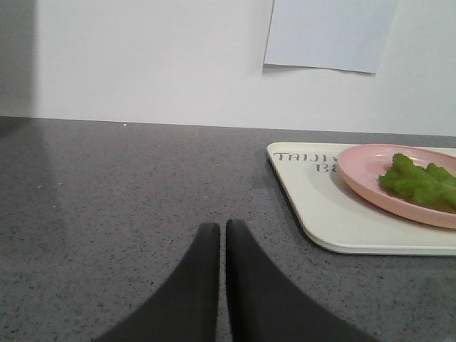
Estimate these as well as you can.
**In terms of distance to the camera, which is greater: the surface at <42, 99> or the vegetables at <420, 183>?**
The surface at <42, 99>.

**In terms of distance to the camera, which is greater: the tray at <335, 221> or the surface at <144, 282>?**
The tray at <335, 221>.

**In terms of distance to the camera, which is greater: the surface at <386, 263> or the surface at <114, 302>?**
The surface at <386, 263>.

**In terms of distance to the camera, which is greater: the surface at <424, 240> or the surface at <276, 188>?**
The surface at <276, 188>.

**How far does the surface at <336, 176> lie from the point of view of this shot (metres)?**
0.474 m.

**Distance, the vegetables at <420, 183> to the tray at <335, 221> (metres)?**
0.116 m.

